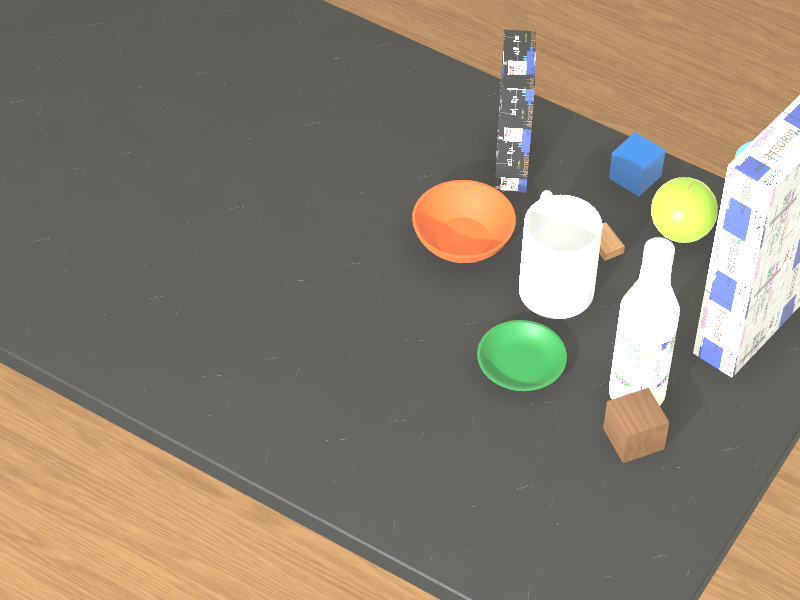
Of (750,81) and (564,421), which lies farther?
(750,81)

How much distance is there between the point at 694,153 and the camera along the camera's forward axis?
12.438 feet

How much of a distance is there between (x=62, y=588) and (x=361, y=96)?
1014 mm

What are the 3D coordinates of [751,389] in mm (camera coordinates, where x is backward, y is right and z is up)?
(-2338, 372, -95)

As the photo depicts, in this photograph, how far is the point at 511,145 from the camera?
2.451 metres

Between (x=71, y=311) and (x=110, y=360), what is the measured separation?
8.2 centimetres

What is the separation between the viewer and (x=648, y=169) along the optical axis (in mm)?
2487

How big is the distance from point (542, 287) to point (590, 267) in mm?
56

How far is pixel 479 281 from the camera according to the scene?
2.427 m

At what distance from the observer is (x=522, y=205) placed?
2.499m

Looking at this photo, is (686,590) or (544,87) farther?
(544,87)

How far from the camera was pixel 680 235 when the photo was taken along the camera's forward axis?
7.975ft

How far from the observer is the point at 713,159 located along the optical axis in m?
3.783

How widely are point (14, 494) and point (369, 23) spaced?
105.5 centimetres

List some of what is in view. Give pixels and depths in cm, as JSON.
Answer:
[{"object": "box", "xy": [515, 110], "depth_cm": 240.8}, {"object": "mug", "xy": [554, 271], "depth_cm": 233.5}]

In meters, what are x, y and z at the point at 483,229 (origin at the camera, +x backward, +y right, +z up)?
(-2.470, 0.093, 0.079)

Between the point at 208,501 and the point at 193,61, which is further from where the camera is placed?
the point at 208,501

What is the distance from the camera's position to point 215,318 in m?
2.390
